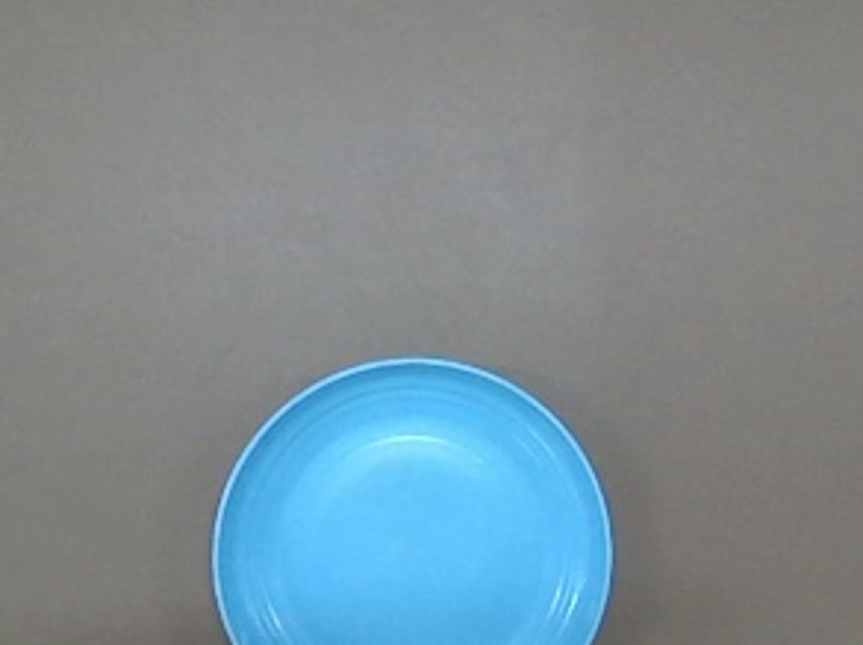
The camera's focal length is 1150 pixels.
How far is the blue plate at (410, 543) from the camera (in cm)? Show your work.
Actual size ≈ 19.8 cm
Opposite edges: (213, 556), (611, 556)
Apparent size = 611 - 213 = 398 px
Depth = focal length * actual size / apparent size = 1150 * 19.8 / 398 = 57.2 cm
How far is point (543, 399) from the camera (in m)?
0.59
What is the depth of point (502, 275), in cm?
58.7
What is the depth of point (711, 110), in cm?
59.0
